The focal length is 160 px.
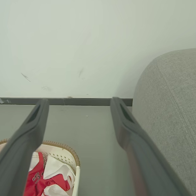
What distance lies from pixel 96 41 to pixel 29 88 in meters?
0.374

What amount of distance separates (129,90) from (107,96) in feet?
0.310

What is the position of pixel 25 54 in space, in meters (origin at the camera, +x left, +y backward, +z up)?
(0.283, -0.586, 0.172)

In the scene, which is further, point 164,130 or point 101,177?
point 101,177

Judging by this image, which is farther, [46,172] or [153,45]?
[153,45]

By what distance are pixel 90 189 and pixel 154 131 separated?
0.315 meters

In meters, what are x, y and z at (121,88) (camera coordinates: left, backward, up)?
(-0.097, -0.698, 0.041)

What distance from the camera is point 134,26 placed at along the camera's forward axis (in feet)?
1.739

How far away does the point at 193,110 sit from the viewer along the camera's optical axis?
0.278m

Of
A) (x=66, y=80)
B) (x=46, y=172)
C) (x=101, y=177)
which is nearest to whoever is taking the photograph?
(x=46, y=172)

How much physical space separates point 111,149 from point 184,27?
465 millimetres

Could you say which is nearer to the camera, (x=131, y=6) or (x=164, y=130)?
(x=164, y=130)

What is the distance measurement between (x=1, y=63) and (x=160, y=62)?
590 mm

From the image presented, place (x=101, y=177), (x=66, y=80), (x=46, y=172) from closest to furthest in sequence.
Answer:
(x=46, y=172)
(x=101, y=177)
(x=66, y=80)

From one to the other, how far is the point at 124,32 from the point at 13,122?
60.8cm

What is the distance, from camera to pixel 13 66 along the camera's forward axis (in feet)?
2.035

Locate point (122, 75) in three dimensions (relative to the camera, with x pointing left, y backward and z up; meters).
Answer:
(-0.095, -0.654, 0.088)

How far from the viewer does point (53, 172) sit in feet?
1.350

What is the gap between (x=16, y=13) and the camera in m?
0.490

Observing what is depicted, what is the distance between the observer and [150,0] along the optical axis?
1.583ft

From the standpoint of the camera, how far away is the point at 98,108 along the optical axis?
76.6cm

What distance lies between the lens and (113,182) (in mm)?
517

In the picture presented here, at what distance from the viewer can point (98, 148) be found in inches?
23.99
